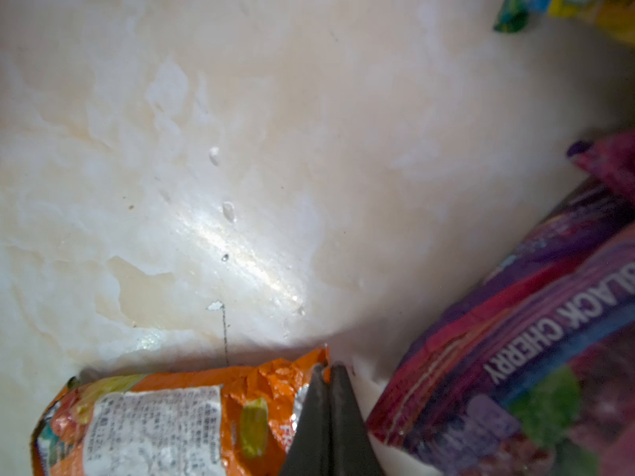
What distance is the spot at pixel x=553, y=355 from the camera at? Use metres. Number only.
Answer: 0.062
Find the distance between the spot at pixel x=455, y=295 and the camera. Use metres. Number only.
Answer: 0.094
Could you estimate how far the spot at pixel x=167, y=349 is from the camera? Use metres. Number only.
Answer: 0.124
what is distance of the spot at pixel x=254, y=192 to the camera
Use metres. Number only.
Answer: 0.098
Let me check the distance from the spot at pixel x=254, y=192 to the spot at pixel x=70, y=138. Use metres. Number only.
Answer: 0.076
